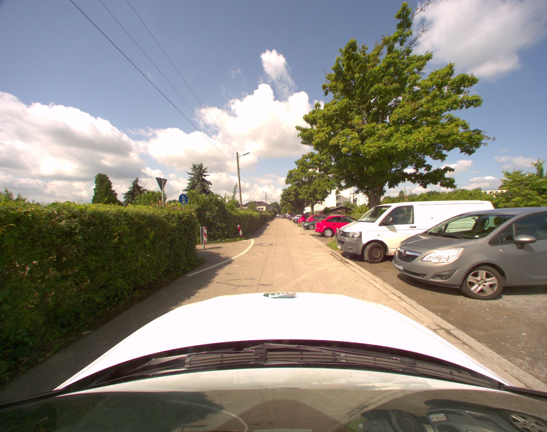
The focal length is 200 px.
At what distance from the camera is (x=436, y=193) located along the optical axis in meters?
21.9

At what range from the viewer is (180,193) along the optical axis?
10921 mm

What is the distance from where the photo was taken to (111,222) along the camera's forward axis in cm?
331

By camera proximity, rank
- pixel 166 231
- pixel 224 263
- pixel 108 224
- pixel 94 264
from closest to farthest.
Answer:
pixel 94 264 < pixel 108 224 < pixel 166 231 < pixel 224 263

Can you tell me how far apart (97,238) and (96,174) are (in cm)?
5887

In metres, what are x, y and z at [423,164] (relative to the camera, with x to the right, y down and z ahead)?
(6.31, -2.14, 8.84)

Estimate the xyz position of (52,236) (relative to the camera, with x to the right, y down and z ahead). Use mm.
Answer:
(-2687, 252, 2451)

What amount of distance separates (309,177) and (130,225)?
2583 cm

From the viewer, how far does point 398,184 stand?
33.8 feet

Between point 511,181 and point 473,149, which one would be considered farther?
point 511,181

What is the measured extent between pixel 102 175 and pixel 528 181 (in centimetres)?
6524

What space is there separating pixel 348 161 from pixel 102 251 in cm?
793

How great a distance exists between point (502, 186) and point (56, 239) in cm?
2123

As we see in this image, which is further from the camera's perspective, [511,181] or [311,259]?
[511,181]

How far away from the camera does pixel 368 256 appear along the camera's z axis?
629 cm

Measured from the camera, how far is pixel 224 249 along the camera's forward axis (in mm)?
9339

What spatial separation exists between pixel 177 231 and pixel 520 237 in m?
7.57

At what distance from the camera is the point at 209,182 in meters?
44.4

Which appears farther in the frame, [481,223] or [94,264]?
[481,223]

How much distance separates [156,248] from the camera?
14.3ft

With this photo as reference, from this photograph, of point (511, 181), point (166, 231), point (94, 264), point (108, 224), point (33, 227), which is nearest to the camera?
point (33, 227)

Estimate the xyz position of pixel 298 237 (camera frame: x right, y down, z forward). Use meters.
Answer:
(1.45, 1.53, 14.04)

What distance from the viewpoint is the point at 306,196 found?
24.1m
